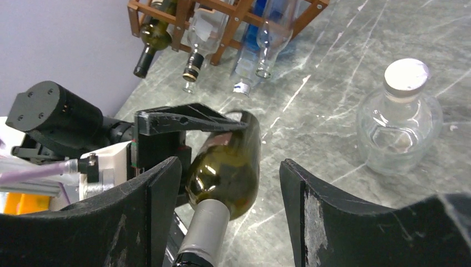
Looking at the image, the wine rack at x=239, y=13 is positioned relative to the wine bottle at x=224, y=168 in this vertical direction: up.
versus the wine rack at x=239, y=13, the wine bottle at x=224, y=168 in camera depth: closer
